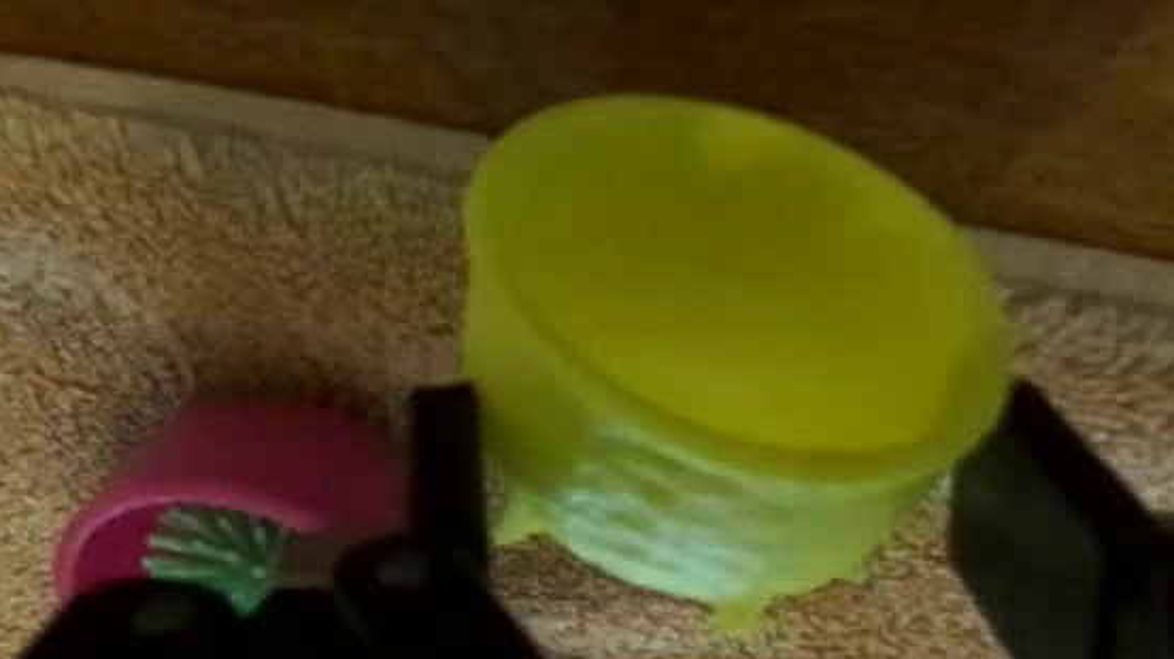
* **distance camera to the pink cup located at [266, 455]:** 0.238 m
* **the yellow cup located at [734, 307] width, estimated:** 0.050 m
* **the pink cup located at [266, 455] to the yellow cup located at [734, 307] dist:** 0.105 m
